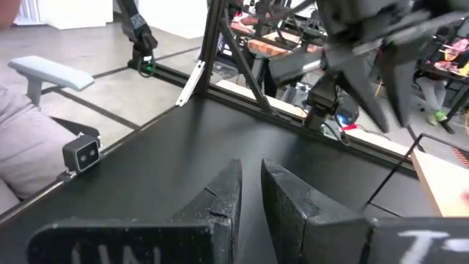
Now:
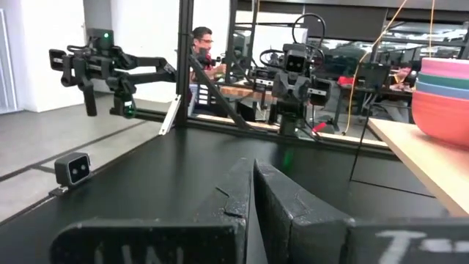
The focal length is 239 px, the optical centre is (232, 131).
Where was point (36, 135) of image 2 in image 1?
[56, 56]
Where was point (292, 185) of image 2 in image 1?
on the gripper
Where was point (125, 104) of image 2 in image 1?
[144, 59]
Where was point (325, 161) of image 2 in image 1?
[347, 171]
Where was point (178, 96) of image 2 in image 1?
[202, 63]
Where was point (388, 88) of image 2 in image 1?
[433, 65]
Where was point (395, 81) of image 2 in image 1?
[444, 58]
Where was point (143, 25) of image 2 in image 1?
out of view
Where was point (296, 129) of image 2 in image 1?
[323, 124]
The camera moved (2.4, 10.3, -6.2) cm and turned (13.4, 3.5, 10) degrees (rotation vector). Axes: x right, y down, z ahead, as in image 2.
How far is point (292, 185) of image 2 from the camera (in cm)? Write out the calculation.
Same point in image 1: it moves with the camera, so can't triangulate
Depth by eye ≈ 7.9 cm
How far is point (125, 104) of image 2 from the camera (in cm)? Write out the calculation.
Same point in image 1: (144, 59)
Lens distortion: small
Without the rotation = (144, 59) rotated by (-13.4, -3.5, -10) degrees = (124, 133)
Parallax in y = 133 - 104 = 29 px
Pixels from centre = 133 - 131 = 2 px
Depth = (focal length * move down - pixels from centre * move ahead) / parallax = (239 * 10.3 - 2 * (-6.2)) / 29 = (2461.7 - (-12.4)) / 29 = 2474.1 / 29 = 85.3 cm
